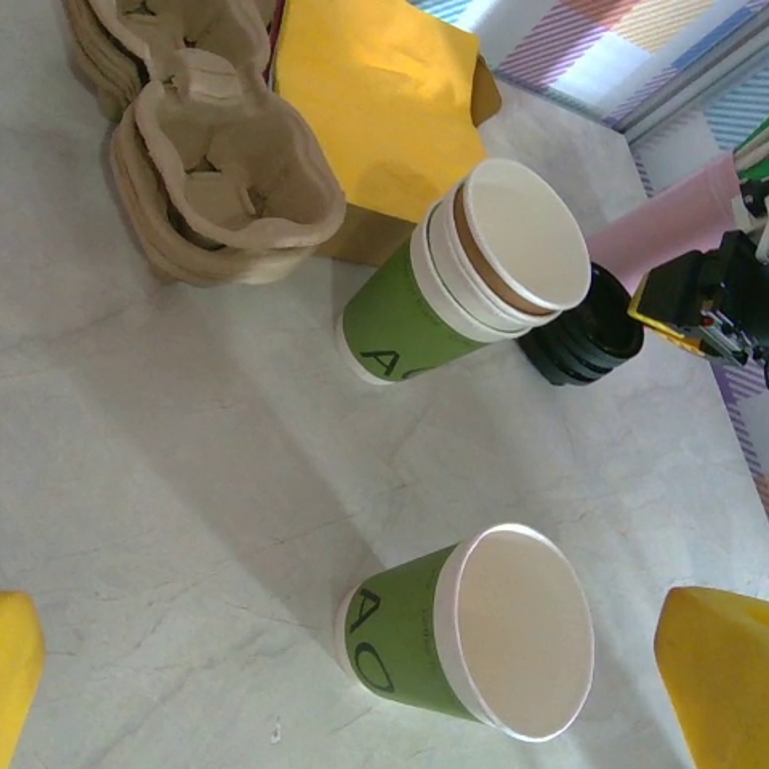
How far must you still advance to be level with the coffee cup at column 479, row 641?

Approximately 156mm.

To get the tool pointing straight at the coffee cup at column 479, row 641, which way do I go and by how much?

68mm right and 178mm down.

